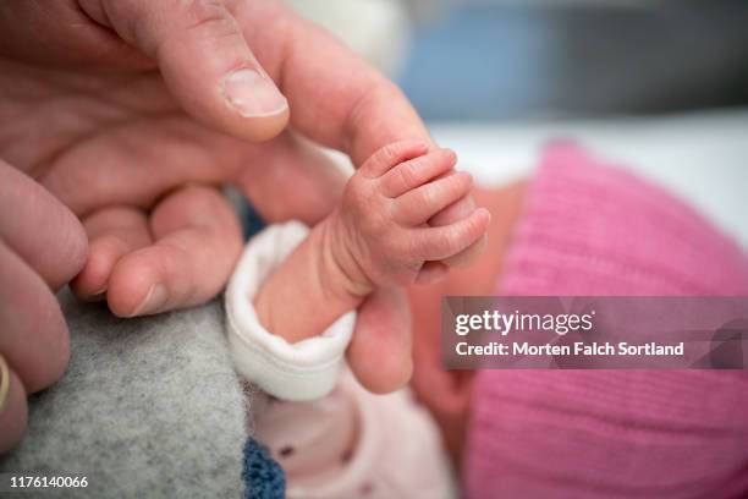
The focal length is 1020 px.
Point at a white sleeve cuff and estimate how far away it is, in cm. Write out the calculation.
Location: (269, 347)
Edge pixels: (251, 239), (304, 399)
Apparent size = sqrt((304 - 251)**2 + (399 - 239)**2) = 169 px
Real size ~ 5.0 cm
Distance from the camera = focal length * real size / apparent size = 1020 * 5.0 / 169 = 30.2 cm
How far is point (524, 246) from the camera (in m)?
0.384
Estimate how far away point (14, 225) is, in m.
0.260
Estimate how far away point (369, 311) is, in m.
0.317
